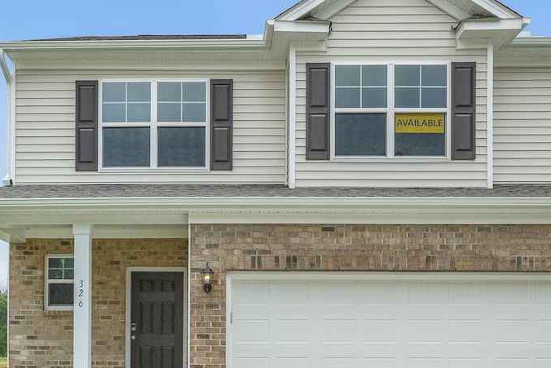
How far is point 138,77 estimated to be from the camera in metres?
11.5

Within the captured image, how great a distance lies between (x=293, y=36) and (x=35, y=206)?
4.31 meters

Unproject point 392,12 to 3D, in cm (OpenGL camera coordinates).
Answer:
(177, 258, -1087)

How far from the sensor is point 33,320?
1147cm

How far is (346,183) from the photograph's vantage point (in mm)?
10546

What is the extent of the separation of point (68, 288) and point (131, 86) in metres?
3.34

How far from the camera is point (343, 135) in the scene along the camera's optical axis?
10.7 metres

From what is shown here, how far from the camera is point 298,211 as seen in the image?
375 inches

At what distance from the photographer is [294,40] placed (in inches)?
422

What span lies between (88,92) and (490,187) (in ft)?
20.8

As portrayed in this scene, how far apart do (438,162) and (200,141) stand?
3703mm

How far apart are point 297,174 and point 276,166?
0.81m

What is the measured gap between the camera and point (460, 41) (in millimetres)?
10680

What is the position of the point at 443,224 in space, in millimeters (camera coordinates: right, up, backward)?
(2254, -548, -9593)

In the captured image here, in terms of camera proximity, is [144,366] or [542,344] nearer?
[542,344]

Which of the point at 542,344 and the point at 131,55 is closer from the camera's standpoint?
the point at 542,344

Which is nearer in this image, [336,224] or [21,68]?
[336,224]

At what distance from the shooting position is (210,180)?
11.2 meters

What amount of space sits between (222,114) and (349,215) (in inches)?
116

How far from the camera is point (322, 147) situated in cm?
1058

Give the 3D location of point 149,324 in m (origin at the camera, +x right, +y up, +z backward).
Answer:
(-1.99, -2.23, -11.54)
